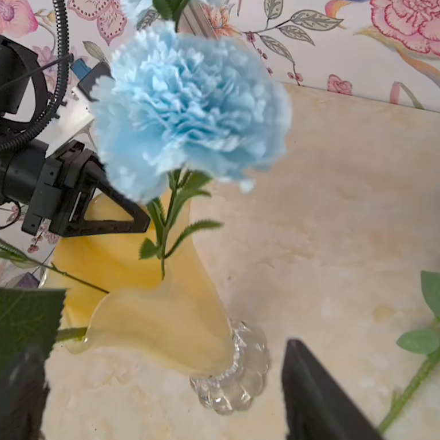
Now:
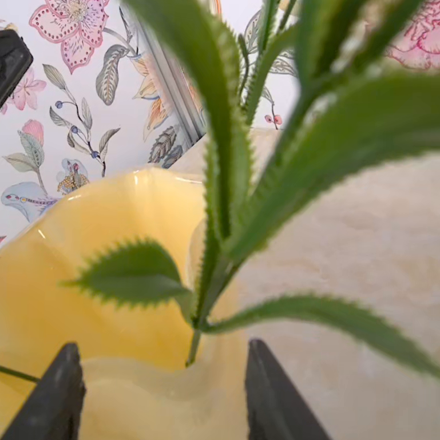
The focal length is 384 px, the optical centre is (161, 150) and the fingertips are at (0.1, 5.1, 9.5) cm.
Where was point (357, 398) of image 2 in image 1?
[312, 334]
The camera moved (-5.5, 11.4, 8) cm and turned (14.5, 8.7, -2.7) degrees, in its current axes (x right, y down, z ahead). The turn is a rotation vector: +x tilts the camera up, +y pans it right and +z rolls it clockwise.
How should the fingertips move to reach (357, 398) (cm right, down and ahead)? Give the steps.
Match in image 1: (312, 334)
Lens distortion: small
Without the rotation = (312, 334) rotated by (-14.5, -8.7, 2.7) degrees = (256, 466)
Disparity in x = 256 − 357 = -101 px
Pixels from centre = 256 − 161 = 95 px
Depth = (focal length × move right − pixels from centre × move ahead) ÷ disparity = (384 × (-5.5) − 95 × 8) ÷ (-101) = (-2112 − 760) ÷ (-101) = -2872 ÷ (-101) = 28.4 cm
Right of the camera ≈ 14.5 cm
Down from the camera ≈ 17.2 cm
From the fingertips = (right, down, depth) − fingertips = (14.5, 17.2, 28.4) − (0.1, 5.1, 9.5) = (14.4, 12.1, 18.9) cm
Would closing now pinch that exact spot? no
